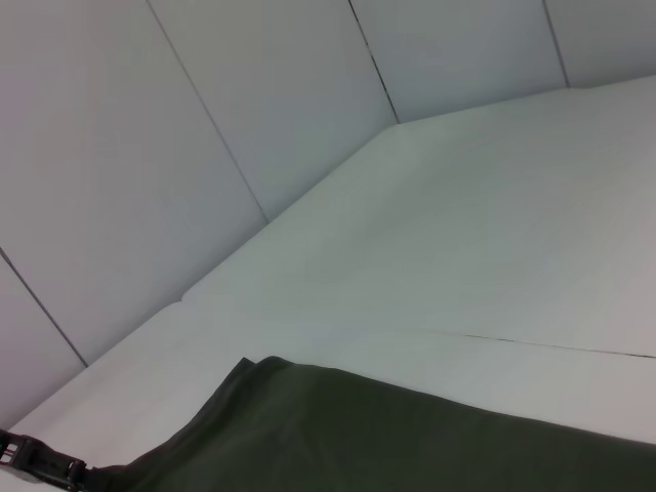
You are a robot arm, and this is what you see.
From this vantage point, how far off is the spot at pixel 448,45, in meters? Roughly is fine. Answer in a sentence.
From the lens, the spot at pixel 448,45 is about 1.08 m away.
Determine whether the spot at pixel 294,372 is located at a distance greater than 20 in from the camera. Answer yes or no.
yes
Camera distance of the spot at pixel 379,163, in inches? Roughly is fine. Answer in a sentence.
The spot at pixel 379,163 is at a depth of 43 in.
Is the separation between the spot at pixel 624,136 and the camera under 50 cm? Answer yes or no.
no
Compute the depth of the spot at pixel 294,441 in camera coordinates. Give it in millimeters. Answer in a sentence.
The distance from the camera to the spot at pixel 294,441 is 531 mm.
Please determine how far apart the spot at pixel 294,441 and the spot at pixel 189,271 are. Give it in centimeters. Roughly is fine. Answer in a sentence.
As the crow flies, the spot at pixel 294,441 to the spot at pixel 189,271 is 53 cm.
